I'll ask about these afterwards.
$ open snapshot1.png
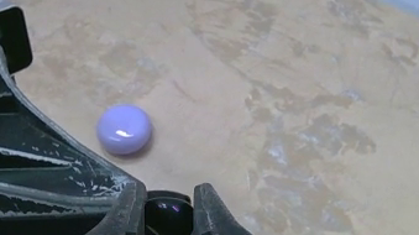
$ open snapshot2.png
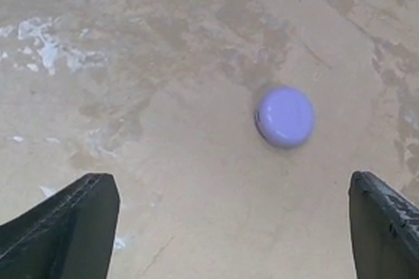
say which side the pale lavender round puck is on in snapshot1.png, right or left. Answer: left
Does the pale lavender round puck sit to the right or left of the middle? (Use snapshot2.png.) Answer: right
